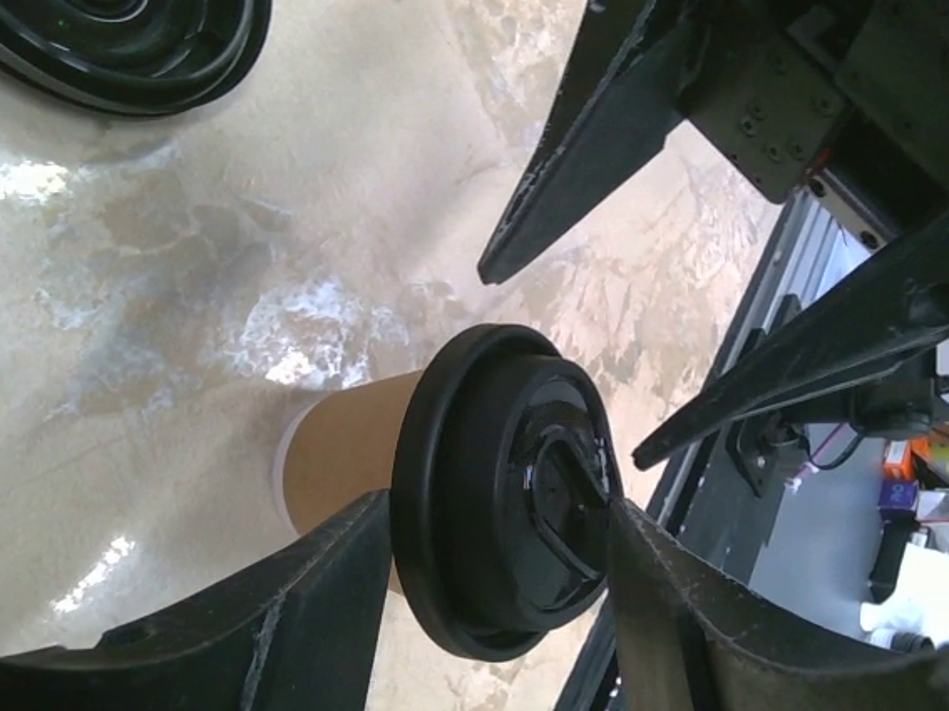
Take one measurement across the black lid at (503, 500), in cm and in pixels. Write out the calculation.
Real size: about 8.7 cm
Edge pixels: (474, 660), (534, 332)
Size in the image = sqrt((534 - 474)^2 + (660 - 332)^2) = 333 px
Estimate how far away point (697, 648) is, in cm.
7.1
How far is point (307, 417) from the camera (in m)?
0.232
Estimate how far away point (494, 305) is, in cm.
32.2
